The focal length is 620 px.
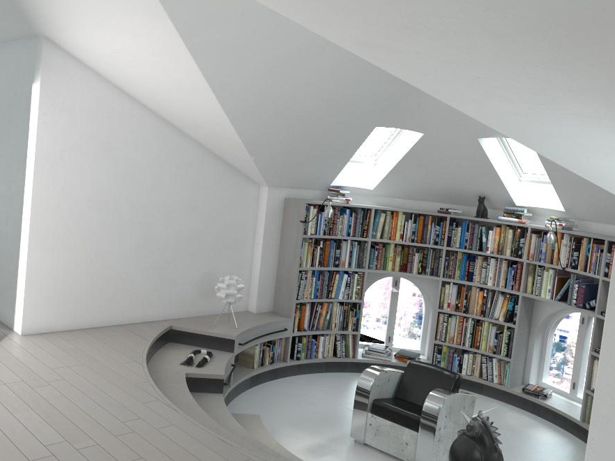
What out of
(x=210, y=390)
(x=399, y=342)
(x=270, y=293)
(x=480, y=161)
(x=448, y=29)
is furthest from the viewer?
(x=399, y=342)

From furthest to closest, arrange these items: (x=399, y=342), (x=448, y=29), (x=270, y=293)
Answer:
1. (x=399, y=342)
2. (x=270, y=293)
3. (x=448, y=29)

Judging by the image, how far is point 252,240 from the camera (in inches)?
282

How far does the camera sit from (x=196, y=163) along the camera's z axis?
6.45 m

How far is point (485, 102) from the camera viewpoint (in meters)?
3.39

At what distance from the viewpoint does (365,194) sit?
7.75 meters

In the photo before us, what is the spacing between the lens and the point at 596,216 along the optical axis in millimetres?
6634

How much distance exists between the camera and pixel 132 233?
6.04 meters

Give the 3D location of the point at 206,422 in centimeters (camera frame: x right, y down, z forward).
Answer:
(-73, 138, 447)

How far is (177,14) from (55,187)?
7.55 ft

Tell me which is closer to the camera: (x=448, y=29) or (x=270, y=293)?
(x=448, y=29)

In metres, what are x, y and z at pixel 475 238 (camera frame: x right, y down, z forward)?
(1.98, 0.09, 7.38)

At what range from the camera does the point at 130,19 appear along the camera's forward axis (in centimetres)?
416

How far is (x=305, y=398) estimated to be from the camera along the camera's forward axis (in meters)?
6.61

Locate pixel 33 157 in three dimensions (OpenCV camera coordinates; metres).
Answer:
(-2.38, -0.63, 5.27)

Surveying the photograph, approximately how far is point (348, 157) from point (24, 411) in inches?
167

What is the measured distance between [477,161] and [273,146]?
7.63ft

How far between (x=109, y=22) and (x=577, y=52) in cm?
316

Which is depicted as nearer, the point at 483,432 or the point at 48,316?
the point at 483,432

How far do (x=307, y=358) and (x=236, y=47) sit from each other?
13.6 ft

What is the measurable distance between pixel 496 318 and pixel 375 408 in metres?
2.43

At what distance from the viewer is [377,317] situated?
24.1 metres
